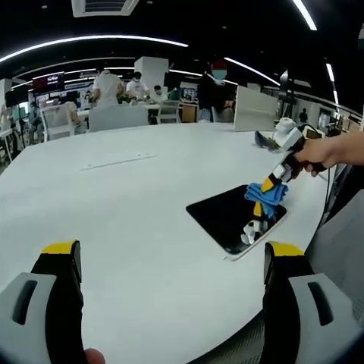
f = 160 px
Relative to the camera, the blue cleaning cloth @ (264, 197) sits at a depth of 37.5 cm.
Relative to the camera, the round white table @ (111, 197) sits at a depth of 39.7 cm.
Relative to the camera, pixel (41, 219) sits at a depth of 28.3 cm.
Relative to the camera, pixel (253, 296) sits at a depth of 18.8 cm.
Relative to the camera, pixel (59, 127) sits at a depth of 156.1 cm.
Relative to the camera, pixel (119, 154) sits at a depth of 66.4 cm.
